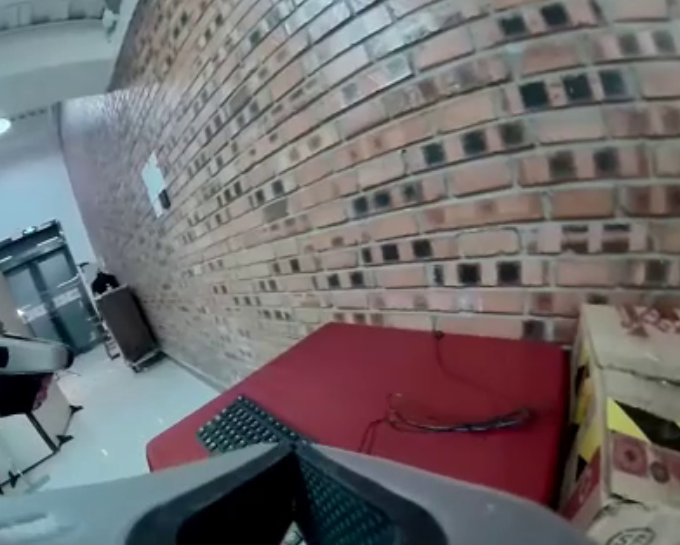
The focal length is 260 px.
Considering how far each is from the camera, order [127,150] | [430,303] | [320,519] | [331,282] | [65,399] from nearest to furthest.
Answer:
[320,519]
[430,303]
[331,282]
[127,150]
[65,399]

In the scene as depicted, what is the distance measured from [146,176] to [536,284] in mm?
1839

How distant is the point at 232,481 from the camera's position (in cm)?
5.9

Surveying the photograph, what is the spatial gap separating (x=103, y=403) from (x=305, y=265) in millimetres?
3019

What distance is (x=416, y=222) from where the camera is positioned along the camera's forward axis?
56.8 centimetres

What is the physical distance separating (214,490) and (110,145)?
2.602 metres

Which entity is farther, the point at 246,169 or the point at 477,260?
the point at 246,169

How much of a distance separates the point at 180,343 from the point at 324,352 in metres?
2.128

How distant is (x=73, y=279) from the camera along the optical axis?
3.870m

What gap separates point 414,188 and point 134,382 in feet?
11.046

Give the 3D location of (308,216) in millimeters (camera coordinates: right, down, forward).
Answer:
(-85, -157, 734)

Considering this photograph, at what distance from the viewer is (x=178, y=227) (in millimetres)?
1254

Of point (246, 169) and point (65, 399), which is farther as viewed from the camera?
point (65, 399)

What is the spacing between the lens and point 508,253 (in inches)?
18.77

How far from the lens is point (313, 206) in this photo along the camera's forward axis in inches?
27.99

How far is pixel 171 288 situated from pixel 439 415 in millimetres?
1935

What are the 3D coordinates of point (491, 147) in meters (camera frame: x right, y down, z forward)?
(0.272, -0.226, 0.438)

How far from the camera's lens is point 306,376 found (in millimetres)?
539

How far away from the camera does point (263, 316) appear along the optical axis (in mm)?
1049

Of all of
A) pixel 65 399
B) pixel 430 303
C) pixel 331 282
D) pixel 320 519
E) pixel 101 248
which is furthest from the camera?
pixel 101 248

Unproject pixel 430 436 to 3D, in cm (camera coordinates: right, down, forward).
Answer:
(13.4, 22.1, 32.0)

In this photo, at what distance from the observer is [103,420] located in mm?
1606

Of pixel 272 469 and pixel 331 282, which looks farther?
pixel 331 282
